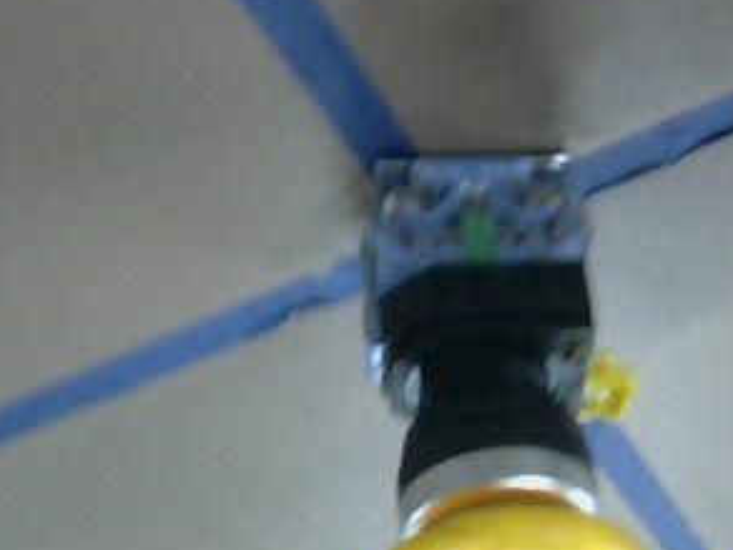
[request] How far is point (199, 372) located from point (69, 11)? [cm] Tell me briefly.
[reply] A string stretched from point (199, 372) to point (69, 11) would measure 8.5 cm.
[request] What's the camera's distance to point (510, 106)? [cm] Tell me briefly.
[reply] The z-distance from the camera to point (510, 106) is 19.1 cm.
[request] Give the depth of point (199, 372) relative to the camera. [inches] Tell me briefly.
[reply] The depth of point (199, 372) is 9.4 in.
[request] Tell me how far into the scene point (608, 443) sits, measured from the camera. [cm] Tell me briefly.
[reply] The camera sees point (608, 443) at a depth of 26.1 cm.
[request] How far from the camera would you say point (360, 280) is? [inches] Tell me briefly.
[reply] From the lens, point (360, 280) is about 8.6 in away.
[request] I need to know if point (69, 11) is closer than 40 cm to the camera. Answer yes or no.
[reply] yes
